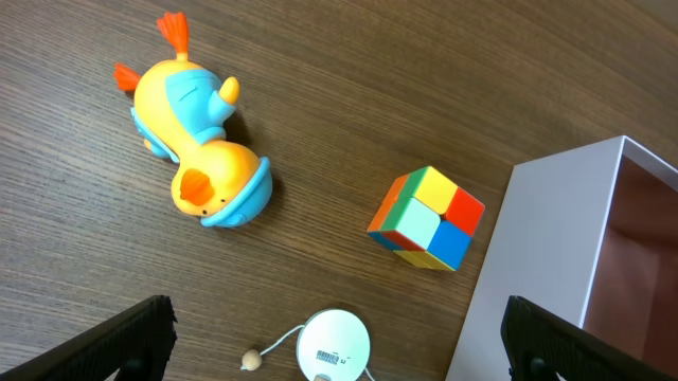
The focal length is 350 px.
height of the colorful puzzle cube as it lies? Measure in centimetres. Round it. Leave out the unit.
5
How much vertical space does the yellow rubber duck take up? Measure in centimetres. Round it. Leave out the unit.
5
